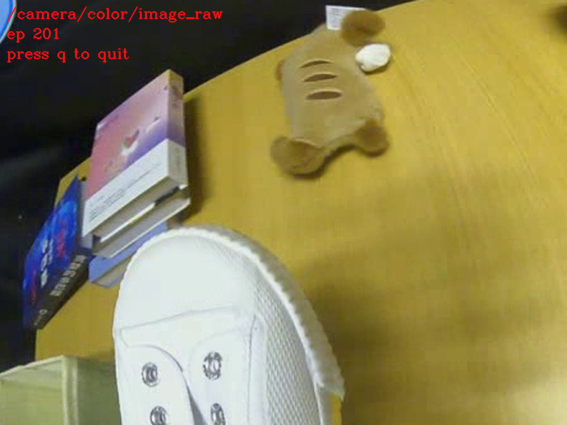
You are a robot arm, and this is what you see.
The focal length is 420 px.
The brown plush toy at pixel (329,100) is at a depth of 407 mm.
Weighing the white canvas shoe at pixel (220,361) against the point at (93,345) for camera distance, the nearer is the white canvas shoe at pixel (220,361).
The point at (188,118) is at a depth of 664 mm.
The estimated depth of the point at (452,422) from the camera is 257 mm.
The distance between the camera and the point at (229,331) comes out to 126 mm.
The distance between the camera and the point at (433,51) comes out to 442 mm.
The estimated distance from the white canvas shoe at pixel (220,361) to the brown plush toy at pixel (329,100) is 345 mm.
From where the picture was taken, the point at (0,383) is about 357 mm away.
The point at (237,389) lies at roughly 117 mm from the camera.
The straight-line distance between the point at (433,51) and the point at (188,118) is 391 mm.
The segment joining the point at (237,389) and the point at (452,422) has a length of 230 mm.
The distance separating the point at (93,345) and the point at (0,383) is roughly 189 mm.
